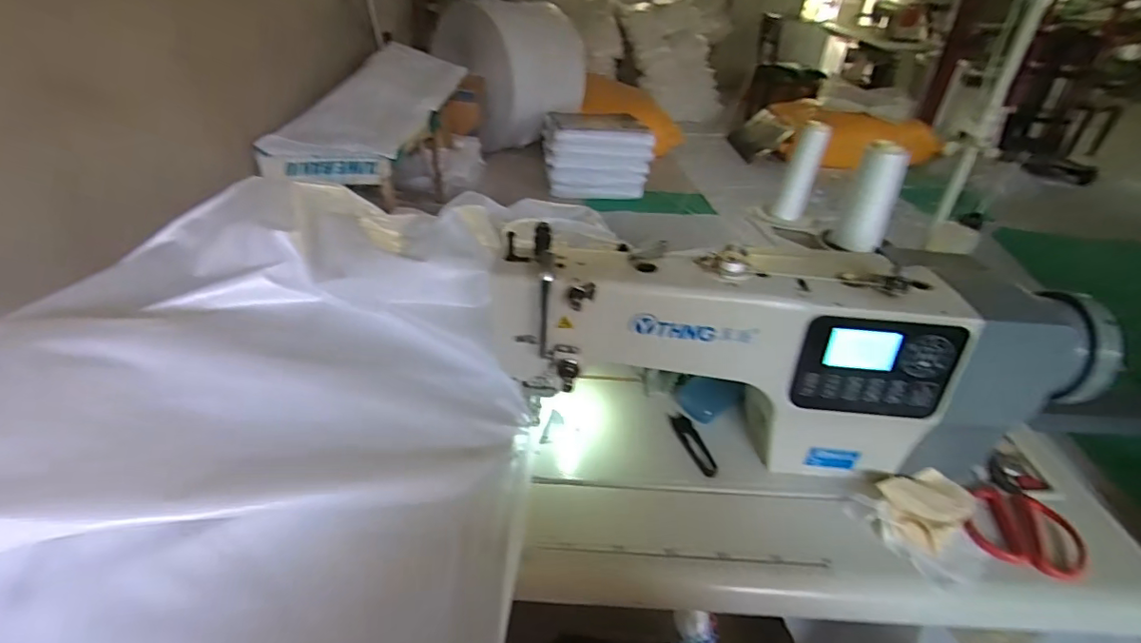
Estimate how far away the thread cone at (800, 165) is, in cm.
93.8
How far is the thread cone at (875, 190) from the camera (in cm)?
85.4
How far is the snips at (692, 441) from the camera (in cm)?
63.6
